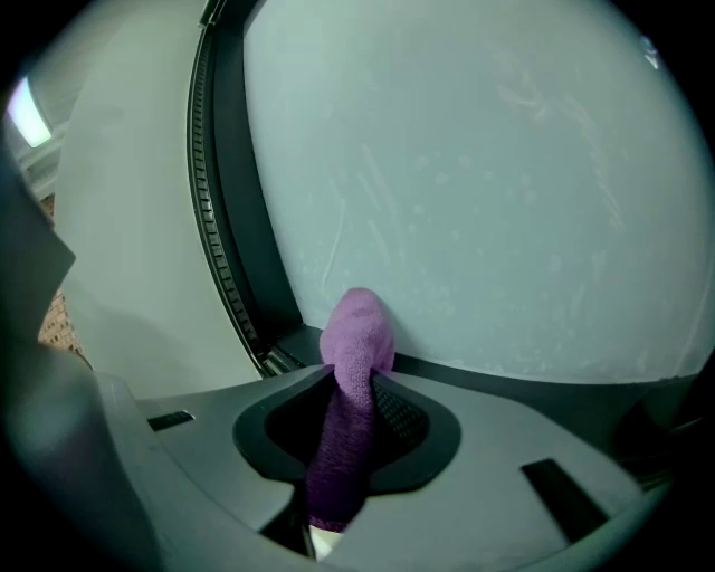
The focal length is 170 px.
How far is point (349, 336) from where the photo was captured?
0.110 m

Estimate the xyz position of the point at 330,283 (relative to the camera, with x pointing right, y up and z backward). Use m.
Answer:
(-0.029, 0.001, -0.172)

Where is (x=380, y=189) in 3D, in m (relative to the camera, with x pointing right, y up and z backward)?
(0.014, 0.060, -0.099)

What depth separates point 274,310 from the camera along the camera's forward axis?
0.226 metres

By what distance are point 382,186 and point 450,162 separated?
0.140ft

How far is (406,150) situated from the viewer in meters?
0.078

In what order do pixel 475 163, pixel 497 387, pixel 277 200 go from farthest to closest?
pixel 277 200 → pixel 497 387 → pixel 475 163

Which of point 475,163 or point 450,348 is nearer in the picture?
point 475,163

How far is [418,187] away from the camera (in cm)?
8.4

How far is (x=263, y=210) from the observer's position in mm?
203

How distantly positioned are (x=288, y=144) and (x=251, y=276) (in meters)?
0.164

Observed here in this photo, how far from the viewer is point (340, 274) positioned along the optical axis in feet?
0.514

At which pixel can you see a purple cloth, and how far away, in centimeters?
(355,368), 9.8 centimeters

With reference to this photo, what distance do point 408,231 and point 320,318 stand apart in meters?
0.162

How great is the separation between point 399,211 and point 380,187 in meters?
0.021

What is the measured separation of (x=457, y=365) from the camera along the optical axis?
0.358ft

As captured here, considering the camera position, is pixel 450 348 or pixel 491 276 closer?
pixel 491 276

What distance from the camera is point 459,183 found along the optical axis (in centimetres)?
7.0
